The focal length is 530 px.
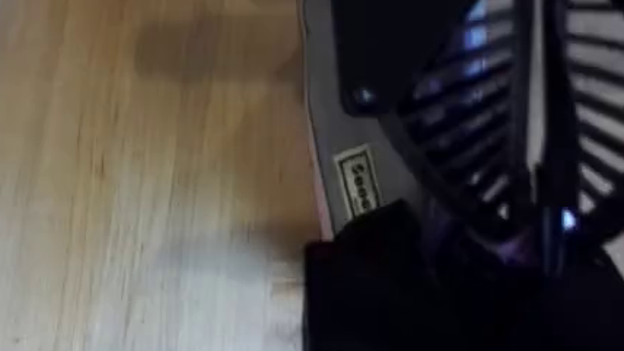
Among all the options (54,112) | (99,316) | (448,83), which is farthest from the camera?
(54,112)

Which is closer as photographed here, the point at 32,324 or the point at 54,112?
the point at 32,324

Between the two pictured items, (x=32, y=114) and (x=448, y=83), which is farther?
(x=32, y=114)

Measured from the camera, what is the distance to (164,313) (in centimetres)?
27.2

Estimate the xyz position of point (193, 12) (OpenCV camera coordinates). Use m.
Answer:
(-0.068, -0.093, 0.303)

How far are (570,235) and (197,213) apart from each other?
0.629 ft

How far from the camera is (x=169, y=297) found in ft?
0.898

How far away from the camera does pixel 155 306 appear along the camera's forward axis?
0.896 feet

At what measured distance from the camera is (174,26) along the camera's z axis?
0.302m

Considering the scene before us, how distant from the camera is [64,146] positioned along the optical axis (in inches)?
11.51

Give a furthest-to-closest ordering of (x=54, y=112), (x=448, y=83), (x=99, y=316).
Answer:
(x=54, y=112), (x=99, y=316), (x=448, y=83)

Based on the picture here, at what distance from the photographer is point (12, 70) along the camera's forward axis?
11.94 inches

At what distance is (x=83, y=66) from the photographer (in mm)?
301

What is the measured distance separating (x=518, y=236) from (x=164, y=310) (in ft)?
0.635

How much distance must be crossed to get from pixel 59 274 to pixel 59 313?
2.1 cm

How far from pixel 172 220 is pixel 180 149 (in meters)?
0.039

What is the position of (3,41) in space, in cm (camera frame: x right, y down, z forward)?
(-18.0, -7.8, 30.7)

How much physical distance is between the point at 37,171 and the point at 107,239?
0.057 meters

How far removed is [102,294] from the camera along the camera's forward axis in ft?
0.905

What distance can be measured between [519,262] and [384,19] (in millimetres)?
88

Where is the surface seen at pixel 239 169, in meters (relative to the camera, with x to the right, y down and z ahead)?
(-0.039, -0.003, 0.284)

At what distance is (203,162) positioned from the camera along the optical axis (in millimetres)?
286

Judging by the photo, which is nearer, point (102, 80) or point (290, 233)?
point (290, 233)
